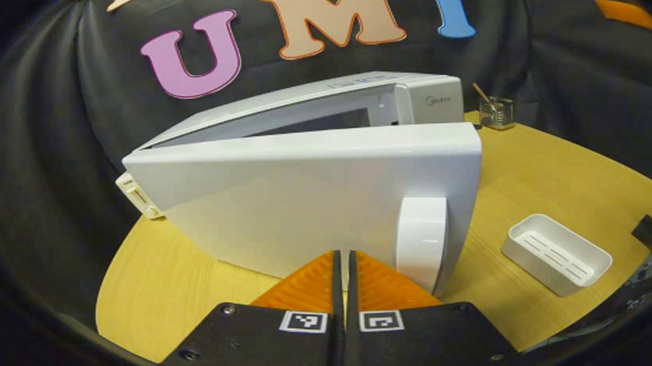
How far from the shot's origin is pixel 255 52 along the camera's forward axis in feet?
1.83

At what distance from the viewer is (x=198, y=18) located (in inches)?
18.51

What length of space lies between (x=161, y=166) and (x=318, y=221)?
0.458 ft

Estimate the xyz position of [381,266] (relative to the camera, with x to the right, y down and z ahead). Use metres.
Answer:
(0.028, 0.049, 0.120)

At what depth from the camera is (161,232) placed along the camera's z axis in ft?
1.62

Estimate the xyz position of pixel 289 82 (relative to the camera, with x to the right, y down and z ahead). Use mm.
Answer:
(-101, -303, 621)

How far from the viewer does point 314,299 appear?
3.58 inches

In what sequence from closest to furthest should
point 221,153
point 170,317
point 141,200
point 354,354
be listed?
point 354,354 → point 221,153 → point 170,317 → point 141,200

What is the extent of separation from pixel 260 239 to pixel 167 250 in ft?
1.20

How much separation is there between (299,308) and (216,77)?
682mm

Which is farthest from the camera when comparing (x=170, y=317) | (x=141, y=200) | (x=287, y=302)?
(x=141, y=200)

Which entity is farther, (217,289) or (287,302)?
(217,289)

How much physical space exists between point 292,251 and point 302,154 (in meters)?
0.12

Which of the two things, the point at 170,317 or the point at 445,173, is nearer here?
the point at 445,173

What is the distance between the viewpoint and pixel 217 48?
20.95 inches

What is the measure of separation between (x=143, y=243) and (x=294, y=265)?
0.47 metres

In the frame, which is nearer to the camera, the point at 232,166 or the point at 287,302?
the point at 287,302

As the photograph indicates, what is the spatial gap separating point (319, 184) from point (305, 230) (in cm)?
5.6

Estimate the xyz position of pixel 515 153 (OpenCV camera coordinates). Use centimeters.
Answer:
(41.0, -6.5, 42.9)

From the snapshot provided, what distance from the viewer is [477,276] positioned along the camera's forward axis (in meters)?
0.23

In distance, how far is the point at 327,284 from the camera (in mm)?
103

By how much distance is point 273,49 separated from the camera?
1.843 ft

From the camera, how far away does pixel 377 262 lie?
0.408 feet
